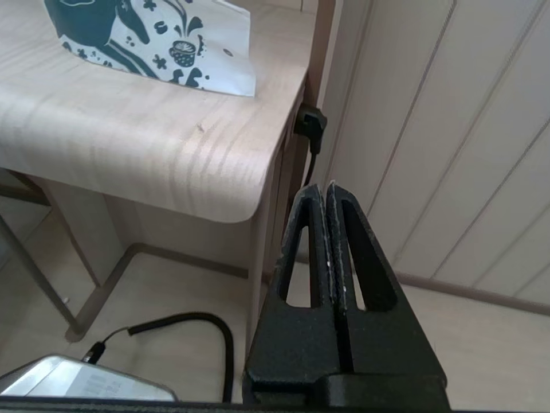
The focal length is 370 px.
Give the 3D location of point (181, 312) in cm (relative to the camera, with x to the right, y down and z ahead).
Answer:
(-26.3, 30.2, 106.6)

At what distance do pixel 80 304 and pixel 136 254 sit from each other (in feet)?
0.704

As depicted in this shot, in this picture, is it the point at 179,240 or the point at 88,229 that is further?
the point at 179,240

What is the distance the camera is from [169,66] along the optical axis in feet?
1.246

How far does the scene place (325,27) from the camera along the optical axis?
1.283 feet

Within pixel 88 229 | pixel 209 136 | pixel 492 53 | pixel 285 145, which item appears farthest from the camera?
pixel 88 229

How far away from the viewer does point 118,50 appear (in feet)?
1.267

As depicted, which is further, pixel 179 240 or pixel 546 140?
pixel 179 240

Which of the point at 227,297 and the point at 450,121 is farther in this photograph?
the point at 227,297

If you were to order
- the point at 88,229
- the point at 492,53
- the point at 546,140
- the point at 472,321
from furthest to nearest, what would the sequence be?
the point at 472,321, the point at 88,229, the point at 546,140, the point at 492,53

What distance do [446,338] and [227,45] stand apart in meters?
1.039

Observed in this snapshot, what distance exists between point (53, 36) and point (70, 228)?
1.771ft

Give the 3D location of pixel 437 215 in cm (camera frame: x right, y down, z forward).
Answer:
(40.9, 2.3, 89.9)

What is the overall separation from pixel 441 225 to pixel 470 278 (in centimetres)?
25.9

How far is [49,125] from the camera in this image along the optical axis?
0.343 meters

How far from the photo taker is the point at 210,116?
1.175 feet

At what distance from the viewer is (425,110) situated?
698 mm

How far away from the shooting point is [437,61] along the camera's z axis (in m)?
0.624

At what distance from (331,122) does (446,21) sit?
276 mm

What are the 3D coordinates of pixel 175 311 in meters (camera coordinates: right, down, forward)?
(-0.284, 0.299, 1.069)

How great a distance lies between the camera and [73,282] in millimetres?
1082

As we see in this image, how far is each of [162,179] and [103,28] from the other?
171mm

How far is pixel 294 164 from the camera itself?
0.525 metres
